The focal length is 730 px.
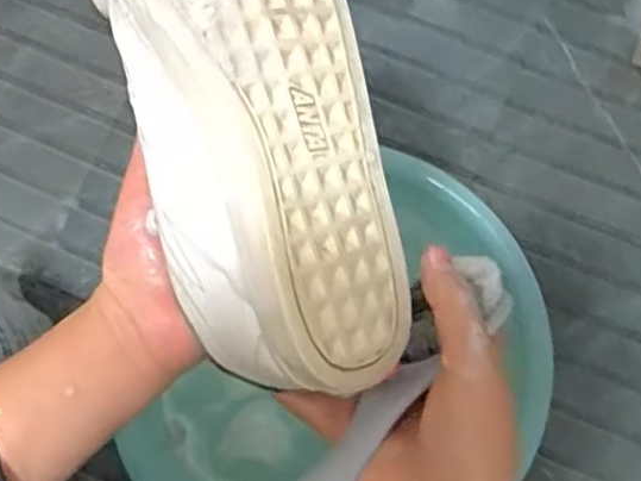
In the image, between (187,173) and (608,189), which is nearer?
(187,173)

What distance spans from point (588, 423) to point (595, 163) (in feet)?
0.920

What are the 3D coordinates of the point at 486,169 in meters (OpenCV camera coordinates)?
(0.185, -0.078, 0.807)

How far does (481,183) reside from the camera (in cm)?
79.5

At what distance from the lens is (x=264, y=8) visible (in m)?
0.293

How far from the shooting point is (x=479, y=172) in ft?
2.650

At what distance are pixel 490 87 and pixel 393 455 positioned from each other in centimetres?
61.0

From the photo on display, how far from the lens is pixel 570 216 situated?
78.6cm

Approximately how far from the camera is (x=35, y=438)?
0.316 metres

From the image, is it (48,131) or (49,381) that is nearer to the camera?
(49,381)

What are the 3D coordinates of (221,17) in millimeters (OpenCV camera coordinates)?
(-38, -85, 281)

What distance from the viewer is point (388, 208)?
0.316m

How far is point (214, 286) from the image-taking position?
0.983ft

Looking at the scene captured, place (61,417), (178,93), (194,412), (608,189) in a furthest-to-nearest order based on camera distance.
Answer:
(608,189)
(194,412)
(61,417)
(178,93)

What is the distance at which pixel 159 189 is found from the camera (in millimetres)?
306

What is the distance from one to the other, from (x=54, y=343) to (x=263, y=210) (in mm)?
132

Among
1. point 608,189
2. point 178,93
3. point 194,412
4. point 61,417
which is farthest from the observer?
point 608,189

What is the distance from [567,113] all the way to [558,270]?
0.182m

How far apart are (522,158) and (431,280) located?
54.2 centimetres

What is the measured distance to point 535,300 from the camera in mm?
656

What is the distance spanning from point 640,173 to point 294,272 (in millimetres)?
635

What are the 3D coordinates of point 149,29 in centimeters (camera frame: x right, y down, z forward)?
(-6.4, -7.9, 27.6)

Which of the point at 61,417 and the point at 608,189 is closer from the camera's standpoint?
the point at 61,417
